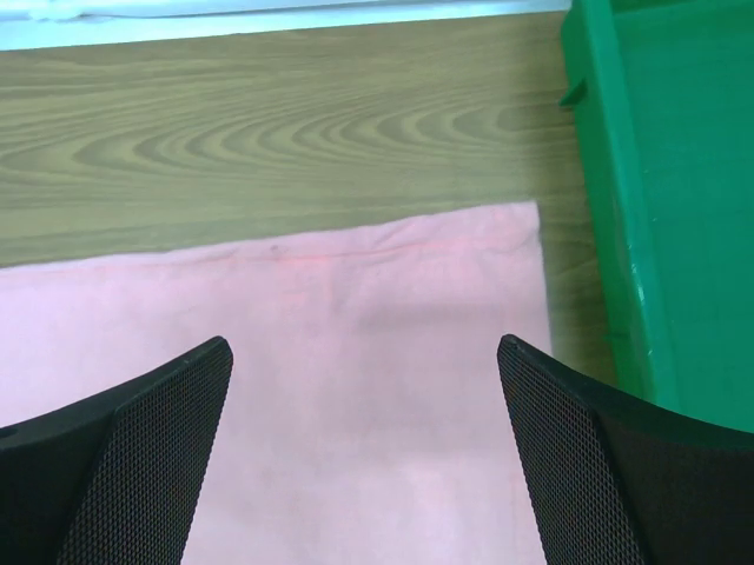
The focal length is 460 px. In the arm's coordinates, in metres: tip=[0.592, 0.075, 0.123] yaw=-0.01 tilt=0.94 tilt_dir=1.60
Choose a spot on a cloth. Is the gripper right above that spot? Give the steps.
Cloth: pixel (365, 450)
Going straight down, the gripper lands at: (378, 333)
Offset right in the picture ≈ -0.007 m
Offset up in the picture ≈ -0.063 m
Picture right, in the arm's axes = (cos(yaw), sin(yaw)) = (cos(-0.01), sin(-0.01)) = (1.000, -0.010)
Picture up, in the arm's axes = (-sin(yaw), cos(yaw)) = (0.010, 1.000)
Move = offset right * picture right + offset up * picture up = -0.007 * (1.000, -0.010) + (-0.063) * (0.010, 1.000) = (-0.008, -0.063) m
Target = tip + move = (0.592, 0.075) + (-0.008, -0.063) = (0.584, 0.012) m
Length of the move = sqrt((-0.008)^2 + (-0.063)^2) = 0.064 m
Lined up (within 0.02 m)? 0.064 >= 0.02, so no
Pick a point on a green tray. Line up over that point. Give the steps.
Green tray: pixel (661, 70)
Going straight down, the gripper lands at: (378, 333)
Offset right in the picture ≈ 0.154 m
Offset up in the picture ≈ 0.140 m
Picture right, in the arm's axes = (cos(yaw), sin(yaw)) = (cos(-0.01), sin(-0.01)) = (1.000, -0.010)
Picture up, in the arm's axes = (-sin(yaw), cos(yaw)) = (0.010, 1.000)
Move = offset right * picture right + offset up * picture up = 0.154 * (1.000, -0.010) + 0.140 * (0.010, 1.000) = (0.155, 0.138) m
Target = tip + move = (0.592, 0.075) + (0.155, 0.138) = (0.747, 0.213) m
Length of the move = sqrt(0.155^2 + 0.138^2) = 0.208 m
Lined up to begin with (within 0.02 m)? 0.208 >= 0.02, so no
